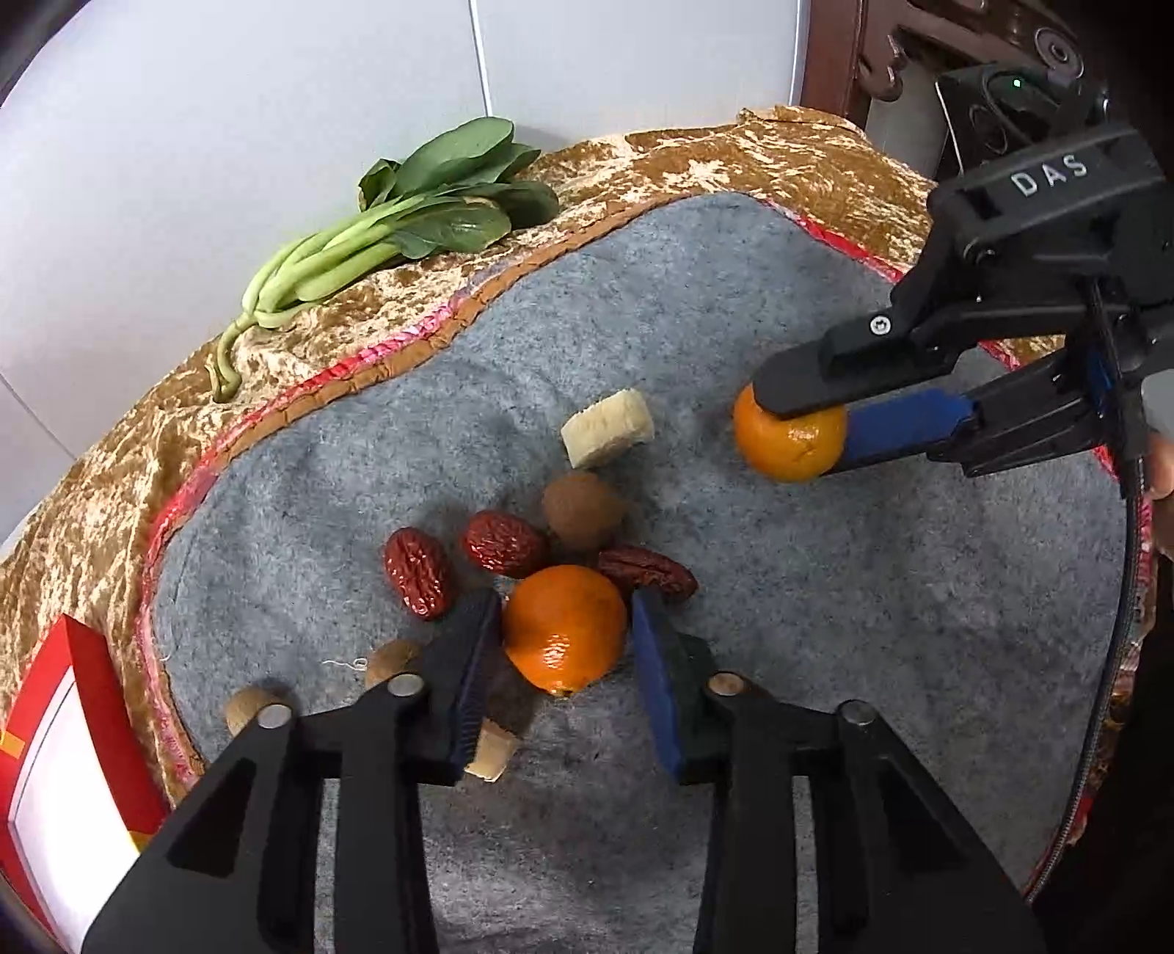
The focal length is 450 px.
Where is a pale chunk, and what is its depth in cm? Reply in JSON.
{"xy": [495, 748], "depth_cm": 10.7}
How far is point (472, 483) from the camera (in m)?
0.152
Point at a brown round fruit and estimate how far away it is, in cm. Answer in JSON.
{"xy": [582, 509], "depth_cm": 13.4}
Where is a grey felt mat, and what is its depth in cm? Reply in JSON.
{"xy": [843, 660], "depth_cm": 10.6}
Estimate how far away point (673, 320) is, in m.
0.182
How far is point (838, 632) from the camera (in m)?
0.112
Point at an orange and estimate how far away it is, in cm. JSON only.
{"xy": [565, 649], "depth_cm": 10.3}
